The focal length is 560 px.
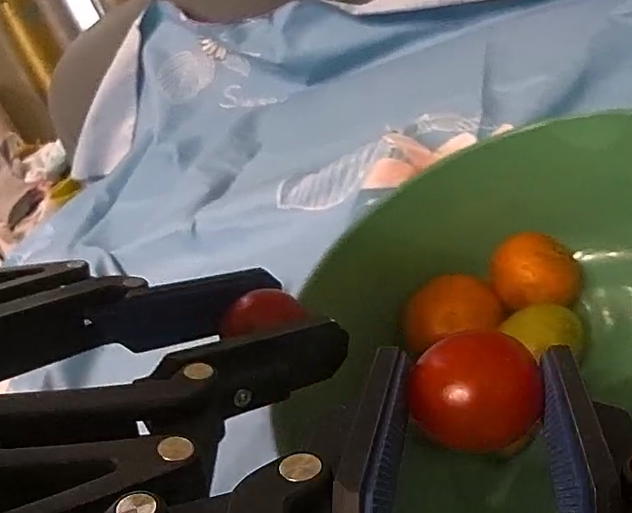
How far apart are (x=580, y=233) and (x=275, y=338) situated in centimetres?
16.7

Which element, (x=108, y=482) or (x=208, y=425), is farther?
(x=208, y=425)

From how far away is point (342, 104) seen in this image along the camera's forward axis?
0.544m

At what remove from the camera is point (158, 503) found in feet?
0.251

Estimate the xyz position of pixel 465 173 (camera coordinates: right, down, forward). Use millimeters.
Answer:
(67, -38, 243)

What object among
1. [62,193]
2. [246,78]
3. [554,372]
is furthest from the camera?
[62,193]

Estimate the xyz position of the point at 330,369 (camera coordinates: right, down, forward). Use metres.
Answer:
(0.003, 0.031, 0.154)

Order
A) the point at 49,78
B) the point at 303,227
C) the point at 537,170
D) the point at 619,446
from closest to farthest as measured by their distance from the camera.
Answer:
1. the point at 619,446
2. the point at 537,170
3. the point at 303,227
4. the point at 49,78

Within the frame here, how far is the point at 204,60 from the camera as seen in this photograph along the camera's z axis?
26.62 inches

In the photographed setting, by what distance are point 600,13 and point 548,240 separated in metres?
0.323

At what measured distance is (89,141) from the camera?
30.64 inches

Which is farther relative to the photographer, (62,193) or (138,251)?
(62,193)

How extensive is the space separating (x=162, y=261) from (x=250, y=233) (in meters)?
0.097

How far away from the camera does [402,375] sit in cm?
11.0

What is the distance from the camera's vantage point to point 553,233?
0.242m

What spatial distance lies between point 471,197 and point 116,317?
0.541ft

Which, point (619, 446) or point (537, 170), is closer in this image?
point (619, 446)

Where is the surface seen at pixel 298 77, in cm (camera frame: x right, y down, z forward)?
(-2.7, -20.8, 63.7)

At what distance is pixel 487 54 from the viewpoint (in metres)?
0.459

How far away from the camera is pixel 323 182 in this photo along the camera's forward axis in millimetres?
391

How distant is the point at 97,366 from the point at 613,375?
1.223 feet

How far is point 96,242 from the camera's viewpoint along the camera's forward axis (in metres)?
0.574

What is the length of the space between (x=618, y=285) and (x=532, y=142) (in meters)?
0.077
